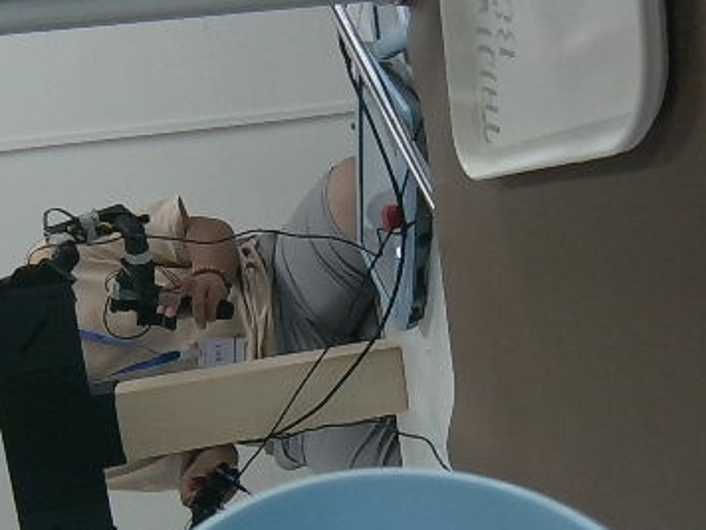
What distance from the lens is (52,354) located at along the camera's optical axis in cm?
117.5

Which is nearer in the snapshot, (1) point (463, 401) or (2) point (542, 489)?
(2) point (542, 489)

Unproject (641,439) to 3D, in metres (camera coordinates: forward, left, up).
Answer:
(0.398, -0.125, -0.076)

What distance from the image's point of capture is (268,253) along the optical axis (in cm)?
168.4

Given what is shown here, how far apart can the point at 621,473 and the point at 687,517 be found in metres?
0.054

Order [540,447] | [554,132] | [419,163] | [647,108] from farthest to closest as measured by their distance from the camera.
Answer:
[419,163] > [540,447] > [554,132] > [647,108]

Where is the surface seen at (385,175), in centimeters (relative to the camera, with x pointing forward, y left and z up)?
(109.8, -3.8, 10.4)

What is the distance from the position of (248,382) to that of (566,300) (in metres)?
0.825

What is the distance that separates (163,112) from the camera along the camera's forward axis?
2486 mm

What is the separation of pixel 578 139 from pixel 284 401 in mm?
882

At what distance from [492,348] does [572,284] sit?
13.2cm

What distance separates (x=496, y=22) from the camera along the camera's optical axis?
1.630ft

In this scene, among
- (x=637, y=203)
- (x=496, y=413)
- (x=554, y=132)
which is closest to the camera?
(x=637, y=203)

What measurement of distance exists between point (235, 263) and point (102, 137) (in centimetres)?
91.3

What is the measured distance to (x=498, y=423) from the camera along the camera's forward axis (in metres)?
0.581

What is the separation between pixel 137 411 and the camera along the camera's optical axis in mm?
1206

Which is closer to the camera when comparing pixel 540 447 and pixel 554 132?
pixel 554 132

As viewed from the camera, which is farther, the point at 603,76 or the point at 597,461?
the point at 597,461

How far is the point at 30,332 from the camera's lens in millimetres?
1168

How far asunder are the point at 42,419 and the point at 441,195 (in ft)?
2.461

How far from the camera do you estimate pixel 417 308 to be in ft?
3.613

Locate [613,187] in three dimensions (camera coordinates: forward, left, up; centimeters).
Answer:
(39.7, -11.0, 3.2)

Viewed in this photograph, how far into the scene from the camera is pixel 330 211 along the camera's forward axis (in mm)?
1416
